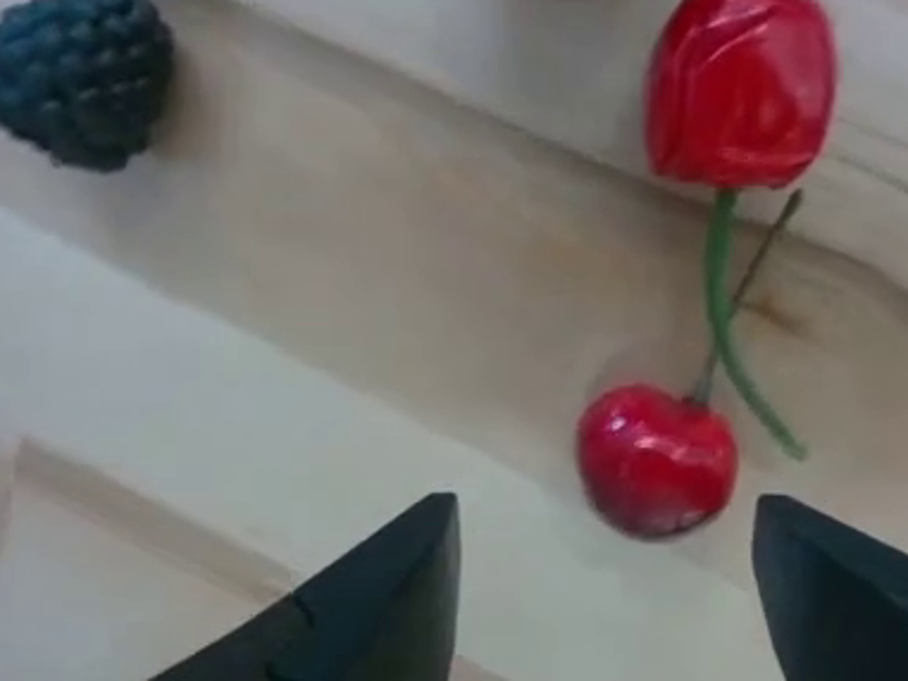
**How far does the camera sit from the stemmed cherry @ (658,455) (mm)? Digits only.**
111

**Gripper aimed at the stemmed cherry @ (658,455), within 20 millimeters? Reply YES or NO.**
YES

